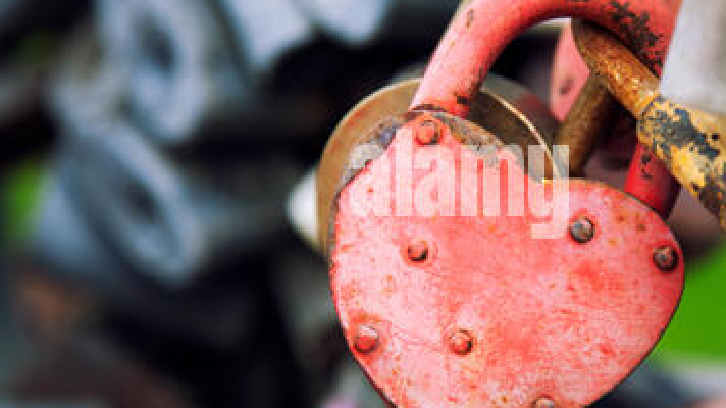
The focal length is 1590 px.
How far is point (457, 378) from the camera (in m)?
0.277
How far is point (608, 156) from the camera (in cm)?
31.3
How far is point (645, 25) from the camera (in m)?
0.282
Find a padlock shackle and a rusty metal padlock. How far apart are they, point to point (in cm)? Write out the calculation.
Padlock shackle: at (535, 9), depth ≈ 27.9 cm
Rusty metal padlock: at (492, 270), depth ≈ 27.6 cm
Offset across the image ≈ 4.6 cm
Depth offset = 27.9 − 27.6 = 0.3 cm
Distance = √(offset across the image² + depth offset²) = √(4.6² + 0.3²) = 4.6 cm
